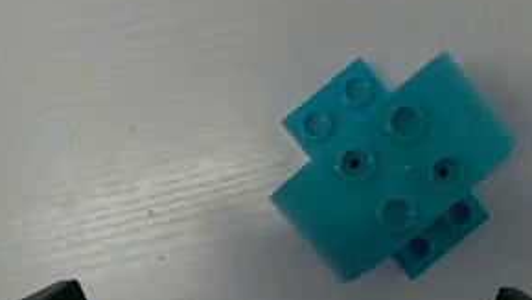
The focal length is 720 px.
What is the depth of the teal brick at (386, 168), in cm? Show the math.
True span ≈ 5.8 cm
Edges: (305, 236), (477, 92)
Span in the image = √((477 - 305)² + (236 - 92)²) = 224 px
Depth = focal length × true span / span in the image = 720 × 5.8 / 224 = 18.6 cm
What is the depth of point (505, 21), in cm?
23.6
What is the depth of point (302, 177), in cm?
18.5
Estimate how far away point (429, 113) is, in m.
0.182
